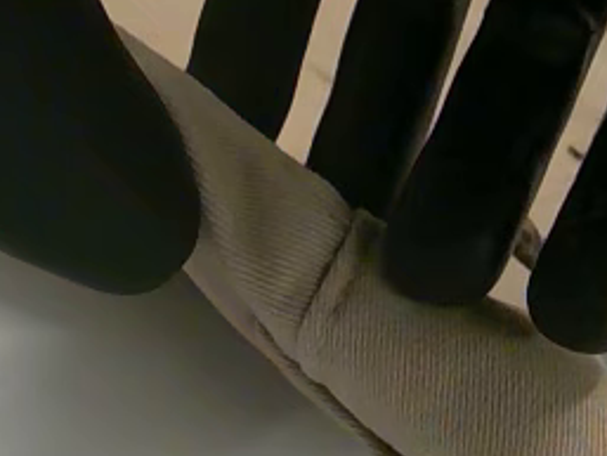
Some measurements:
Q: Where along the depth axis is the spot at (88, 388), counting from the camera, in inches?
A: 6.4 inches
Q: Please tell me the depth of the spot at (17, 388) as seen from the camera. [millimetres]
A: 157 millimetres
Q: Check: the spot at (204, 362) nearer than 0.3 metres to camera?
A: yes
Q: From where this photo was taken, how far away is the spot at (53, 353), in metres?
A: 0.165 metres
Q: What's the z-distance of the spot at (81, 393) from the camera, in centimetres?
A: 16.1 centimetres
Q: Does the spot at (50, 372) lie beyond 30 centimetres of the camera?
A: no
